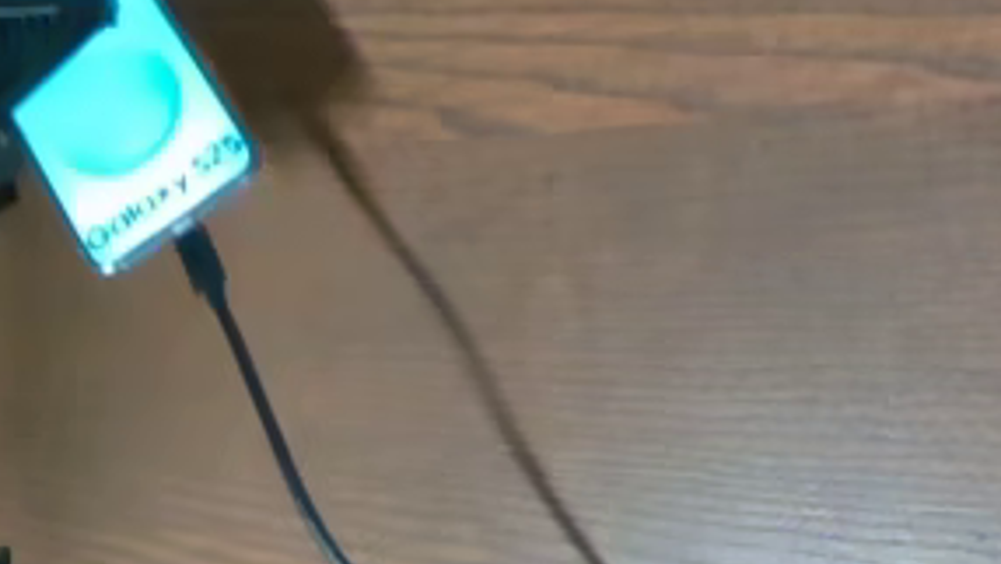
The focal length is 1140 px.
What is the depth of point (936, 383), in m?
0.341
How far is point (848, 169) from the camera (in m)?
0.360
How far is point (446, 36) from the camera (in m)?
0.435
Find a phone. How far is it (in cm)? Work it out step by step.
Position in the image: (127, 124)
Opposite edges: (19, 125), (175, 25)
Size in pixels = sqrt((175 - 19)**2 + (125 - 25)**2) = 185 px
Physical size ~ 6.6 cm
Depth = focal length * physical size / size in pixels = 1140 * 6.6 / 185 = 40.7 cm
